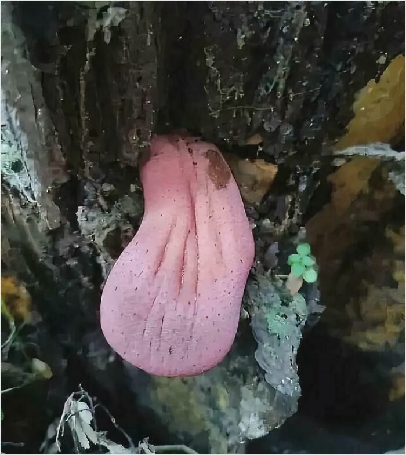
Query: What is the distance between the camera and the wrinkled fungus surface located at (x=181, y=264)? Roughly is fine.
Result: It's roughly 352 mm from the lens.
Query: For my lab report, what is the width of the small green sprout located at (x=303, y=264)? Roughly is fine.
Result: Around 13 mm across.
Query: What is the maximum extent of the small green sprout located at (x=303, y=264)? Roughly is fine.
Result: Looks like 20 mm.
